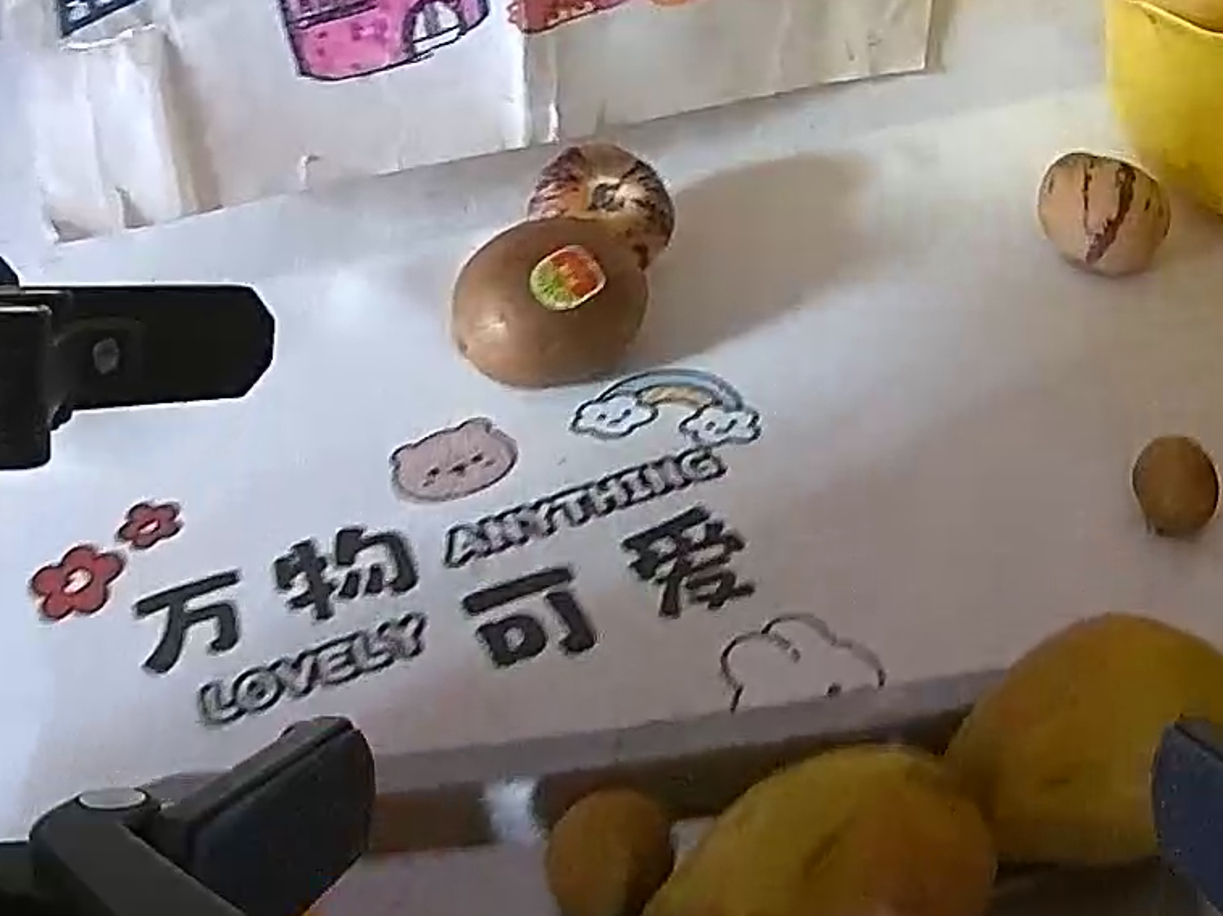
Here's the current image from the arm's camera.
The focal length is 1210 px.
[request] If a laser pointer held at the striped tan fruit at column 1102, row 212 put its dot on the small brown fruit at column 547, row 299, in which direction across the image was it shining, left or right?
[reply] left
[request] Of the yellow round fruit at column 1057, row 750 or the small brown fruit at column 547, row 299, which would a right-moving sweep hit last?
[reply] the yellow round fruit
